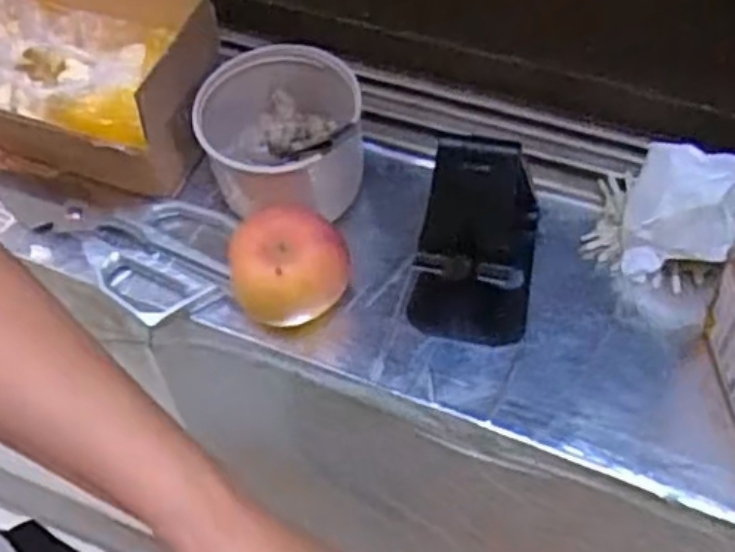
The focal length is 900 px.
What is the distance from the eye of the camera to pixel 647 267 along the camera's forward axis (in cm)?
56.9

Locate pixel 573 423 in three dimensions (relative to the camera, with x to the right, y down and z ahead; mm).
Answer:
(120, 86, 527)

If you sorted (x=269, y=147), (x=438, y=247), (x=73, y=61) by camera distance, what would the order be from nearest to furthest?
1. (x=438, y=247)
2. (x=269, y=147)
3. (x=73, y=61)

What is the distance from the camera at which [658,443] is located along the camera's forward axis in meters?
0.515

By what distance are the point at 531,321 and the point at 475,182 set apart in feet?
0.381

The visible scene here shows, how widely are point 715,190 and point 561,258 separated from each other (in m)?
0.110

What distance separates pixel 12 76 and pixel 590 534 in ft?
2.462

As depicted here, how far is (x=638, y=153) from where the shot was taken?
0.598 meters

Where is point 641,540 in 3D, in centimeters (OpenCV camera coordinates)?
(29.7, 28.7, 98.0)

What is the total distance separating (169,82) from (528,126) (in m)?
0.249

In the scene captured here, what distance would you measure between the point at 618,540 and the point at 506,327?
0.524m

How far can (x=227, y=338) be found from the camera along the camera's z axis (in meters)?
0.584

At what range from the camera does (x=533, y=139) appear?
24.77 inches

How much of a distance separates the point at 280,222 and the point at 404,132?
0.153 metres

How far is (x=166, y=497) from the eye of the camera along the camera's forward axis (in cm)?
32.6

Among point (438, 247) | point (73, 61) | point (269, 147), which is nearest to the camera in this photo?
point (438, 247)

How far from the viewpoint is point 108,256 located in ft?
2.002

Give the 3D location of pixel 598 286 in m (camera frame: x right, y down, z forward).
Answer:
(0.148, 0.007, 0.582)

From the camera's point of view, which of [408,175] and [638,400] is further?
[408,175]

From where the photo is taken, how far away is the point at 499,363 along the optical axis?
0.556 meters

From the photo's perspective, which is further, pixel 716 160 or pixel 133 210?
pixel 133 210

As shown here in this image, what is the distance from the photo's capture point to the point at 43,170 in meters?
0.676

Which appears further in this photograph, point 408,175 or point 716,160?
point 408,175
